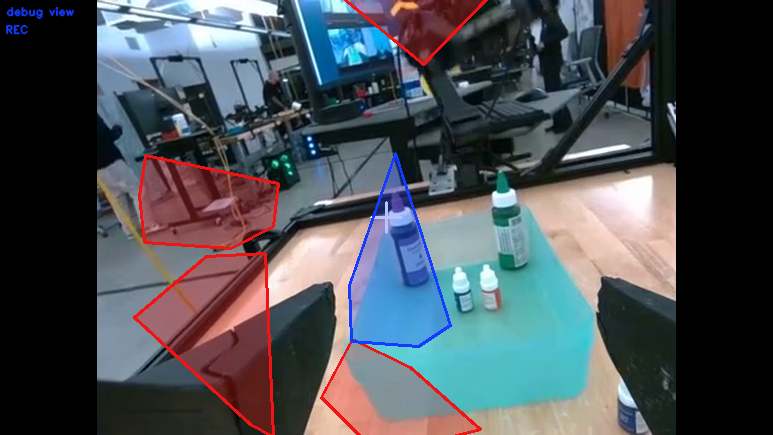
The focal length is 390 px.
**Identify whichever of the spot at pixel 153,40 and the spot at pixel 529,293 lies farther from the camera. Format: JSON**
{"result": "spot at pixel 153,40"}

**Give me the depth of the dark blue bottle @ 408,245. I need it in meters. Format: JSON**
{"result_m": 0.47}

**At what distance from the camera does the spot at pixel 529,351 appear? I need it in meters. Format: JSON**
{"result_m": 0.26}

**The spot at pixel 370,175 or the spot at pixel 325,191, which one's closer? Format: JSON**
{"result": "spot at pixel 370,175"}

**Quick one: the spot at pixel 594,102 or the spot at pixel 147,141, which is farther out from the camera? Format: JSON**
{"result": "spot at pixel 147,141"}

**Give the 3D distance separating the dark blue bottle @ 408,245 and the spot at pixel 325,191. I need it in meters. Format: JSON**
{"result_m": 3.27}

